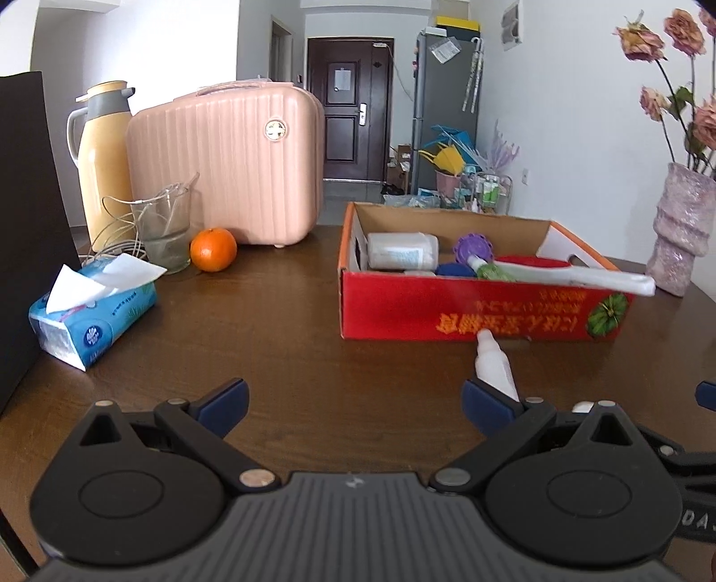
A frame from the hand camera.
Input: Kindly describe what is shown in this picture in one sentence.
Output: A dark gripper is positioned before a brown table bearing a pink suitcase, a pitcher, an orange fruit, a tissue pack, a red box of assorted items and a vase of flowers, with a dark door in the background.
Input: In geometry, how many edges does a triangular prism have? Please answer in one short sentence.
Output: A triangular prism has nine edges.
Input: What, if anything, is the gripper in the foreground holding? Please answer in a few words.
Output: Nothing; it appears empty.
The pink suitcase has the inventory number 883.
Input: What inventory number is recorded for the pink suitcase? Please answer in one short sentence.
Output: The recorded inventory number of the pink suitcase is 883.
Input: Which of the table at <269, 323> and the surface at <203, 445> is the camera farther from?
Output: The more distant is the table at <269, 323>.
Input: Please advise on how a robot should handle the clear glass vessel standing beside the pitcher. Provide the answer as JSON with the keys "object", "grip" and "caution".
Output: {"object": "clear glass vessel", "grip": "Hold it gently around the sides with even, light pressure.", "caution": "Glass may break, and the wires nearby should be moved clear before lifting."}
